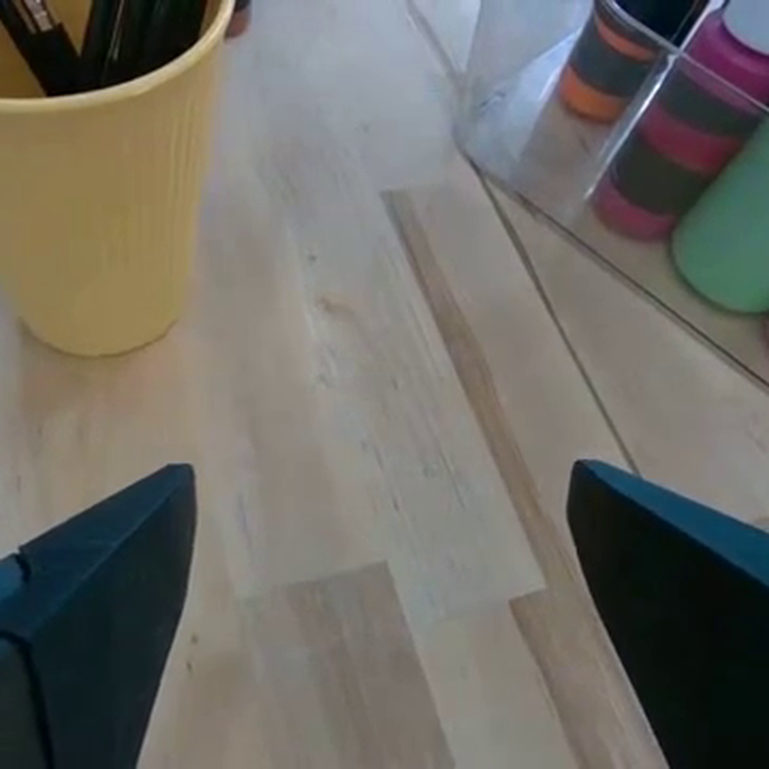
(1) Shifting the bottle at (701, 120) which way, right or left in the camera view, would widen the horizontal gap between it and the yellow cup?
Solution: Right
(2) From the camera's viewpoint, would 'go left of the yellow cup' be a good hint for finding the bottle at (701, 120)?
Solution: No
